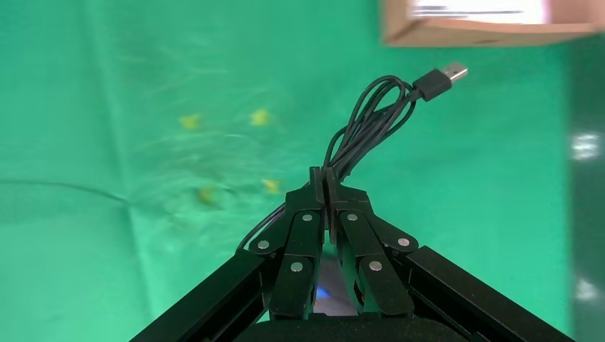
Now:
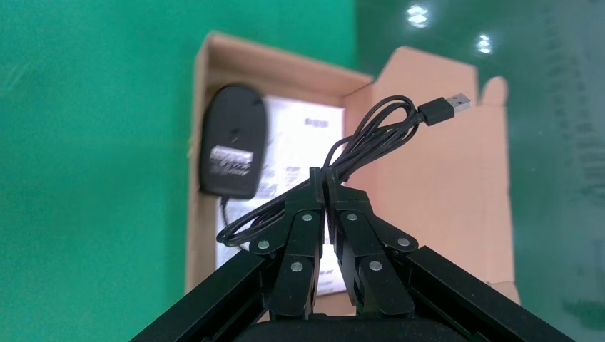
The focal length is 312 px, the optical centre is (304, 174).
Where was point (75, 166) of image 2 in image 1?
out of view
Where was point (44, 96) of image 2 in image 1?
out of view
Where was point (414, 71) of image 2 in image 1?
out of view
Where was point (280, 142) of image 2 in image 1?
out of view
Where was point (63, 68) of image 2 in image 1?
out of view
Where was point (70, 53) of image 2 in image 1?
out of view
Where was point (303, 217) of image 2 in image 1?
on the gripper
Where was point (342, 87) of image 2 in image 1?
out of view
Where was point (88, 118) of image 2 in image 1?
out of view
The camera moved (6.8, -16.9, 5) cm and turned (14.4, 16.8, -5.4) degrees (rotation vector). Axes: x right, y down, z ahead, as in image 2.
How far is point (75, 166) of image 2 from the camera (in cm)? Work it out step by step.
Same point in image 1: out of view, so can't triangulate
Depth by eye ≈ 24.0 cm
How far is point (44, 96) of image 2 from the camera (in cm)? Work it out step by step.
Same point in image 1: out of view, so can't triangulate
Depth by eye ≈ 23.4 cm
